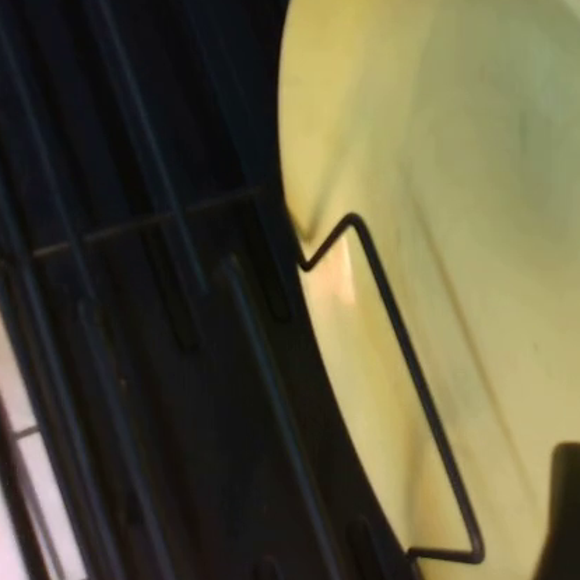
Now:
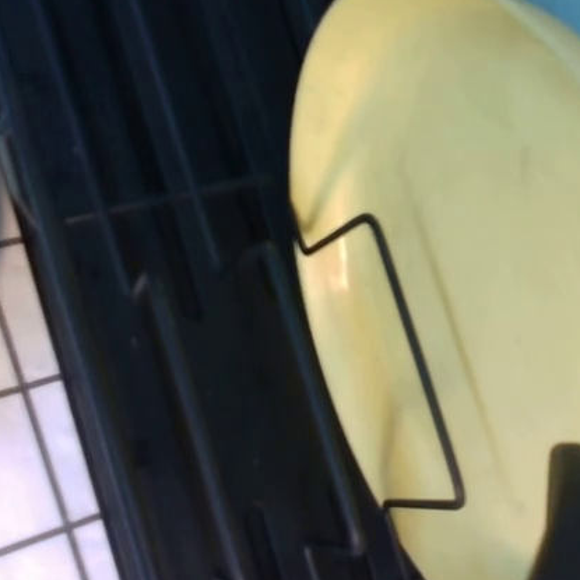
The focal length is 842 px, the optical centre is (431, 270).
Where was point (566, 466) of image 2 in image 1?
on the gripper
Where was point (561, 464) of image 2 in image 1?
on the gripper
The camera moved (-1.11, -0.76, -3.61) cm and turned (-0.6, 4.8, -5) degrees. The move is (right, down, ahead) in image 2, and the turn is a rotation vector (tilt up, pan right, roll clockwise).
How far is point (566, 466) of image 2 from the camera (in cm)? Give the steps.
In image 1: it moves with the camera, so can't triangulate
Estimated depth ≈ 10.5 cm
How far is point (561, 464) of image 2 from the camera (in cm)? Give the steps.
In image 1: it moves with the camera, so can't triangulate
Estimated depth ≈ 10.6 cm
